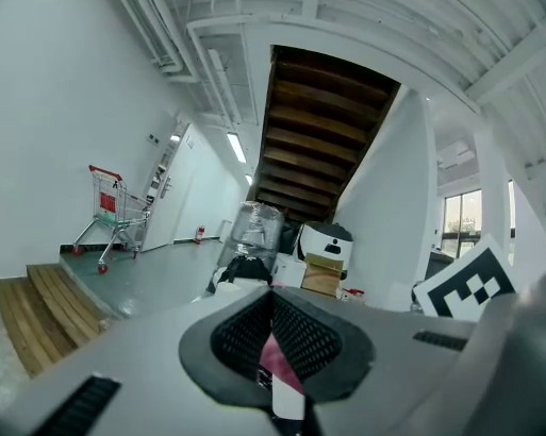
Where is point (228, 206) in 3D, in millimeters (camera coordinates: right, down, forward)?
(-1186, -292, 4149)

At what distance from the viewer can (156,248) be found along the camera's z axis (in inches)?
88.44

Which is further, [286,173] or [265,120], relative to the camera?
[286,173]

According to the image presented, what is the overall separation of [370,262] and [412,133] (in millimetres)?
1204

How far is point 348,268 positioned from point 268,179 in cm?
168.0

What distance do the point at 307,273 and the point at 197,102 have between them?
285.5 centimetres

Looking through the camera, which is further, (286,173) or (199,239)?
(199,239)

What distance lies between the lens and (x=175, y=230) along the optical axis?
8.997 ft

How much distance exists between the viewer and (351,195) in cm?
213.8

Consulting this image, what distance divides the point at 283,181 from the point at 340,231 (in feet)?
4.118

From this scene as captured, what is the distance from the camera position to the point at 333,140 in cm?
173.4

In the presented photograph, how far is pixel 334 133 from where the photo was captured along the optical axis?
5.251ft

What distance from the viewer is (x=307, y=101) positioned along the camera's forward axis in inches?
56.07

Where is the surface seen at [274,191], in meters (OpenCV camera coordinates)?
(0.018, -0.434, 2.632)

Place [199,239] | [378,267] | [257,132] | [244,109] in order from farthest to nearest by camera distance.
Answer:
[199,239] > [257,132] > [244,109] > [378,267]

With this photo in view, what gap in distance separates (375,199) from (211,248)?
343.9cm

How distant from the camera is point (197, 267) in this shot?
7.381 feet

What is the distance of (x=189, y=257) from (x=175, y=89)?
101.31 inches

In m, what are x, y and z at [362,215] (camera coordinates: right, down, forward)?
(1.022, -0.022, 1.698)

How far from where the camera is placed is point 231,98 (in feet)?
5.571

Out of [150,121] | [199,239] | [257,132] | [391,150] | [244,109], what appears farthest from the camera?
[199,239]

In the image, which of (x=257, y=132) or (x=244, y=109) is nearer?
(x=244, y=109)

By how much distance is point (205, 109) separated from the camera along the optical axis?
2.213 metres
